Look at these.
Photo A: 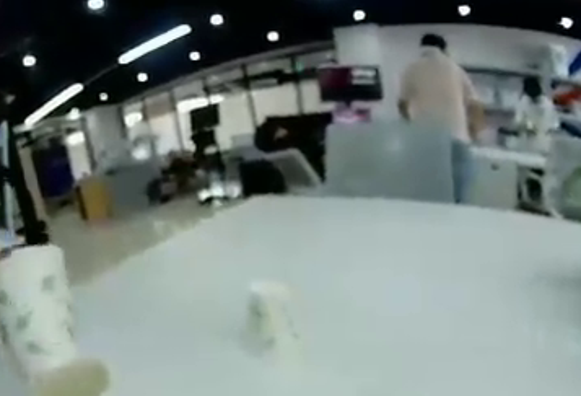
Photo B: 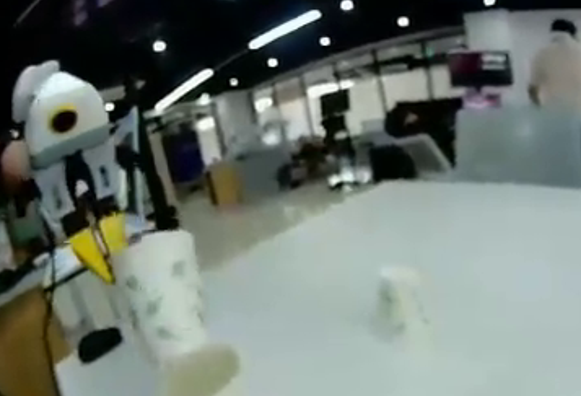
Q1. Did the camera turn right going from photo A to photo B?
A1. No

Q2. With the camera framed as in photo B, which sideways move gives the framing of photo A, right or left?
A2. Right

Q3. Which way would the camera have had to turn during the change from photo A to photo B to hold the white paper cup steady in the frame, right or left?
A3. Right

